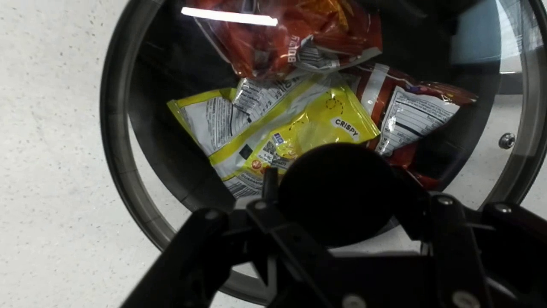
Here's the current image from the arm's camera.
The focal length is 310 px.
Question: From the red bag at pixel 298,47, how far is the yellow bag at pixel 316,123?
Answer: Around 7.0 centimetres

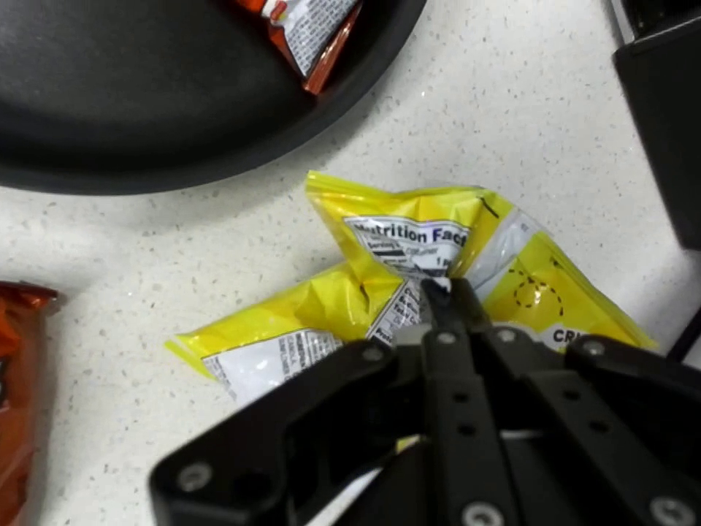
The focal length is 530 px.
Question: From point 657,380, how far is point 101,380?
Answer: Around 22.9 centimetres

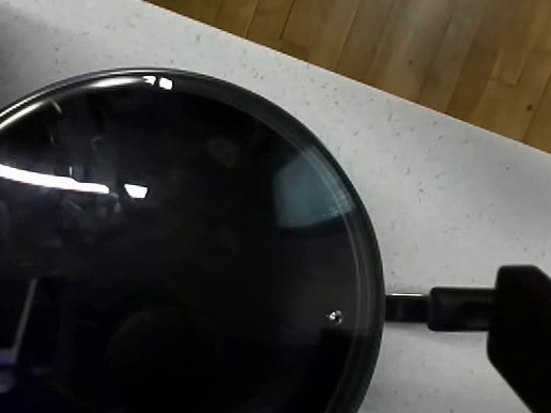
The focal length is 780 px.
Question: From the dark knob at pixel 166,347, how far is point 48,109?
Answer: Around 13.3 centimetres

